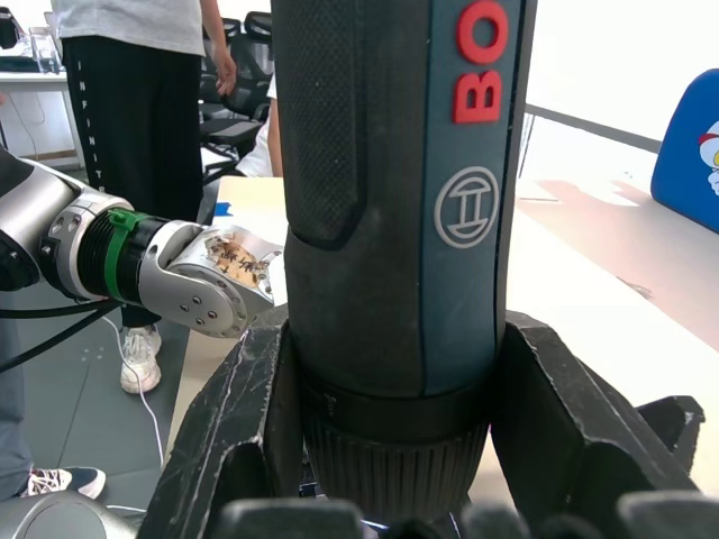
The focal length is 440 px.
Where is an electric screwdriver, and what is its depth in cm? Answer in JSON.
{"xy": [400, 92], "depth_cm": 5.5}
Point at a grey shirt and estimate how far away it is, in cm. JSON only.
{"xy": [120, 19], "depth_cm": 93.0}
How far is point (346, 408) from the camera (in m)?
0.073
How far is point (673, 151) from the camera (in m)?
0.634
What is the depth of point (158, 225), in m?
0.254
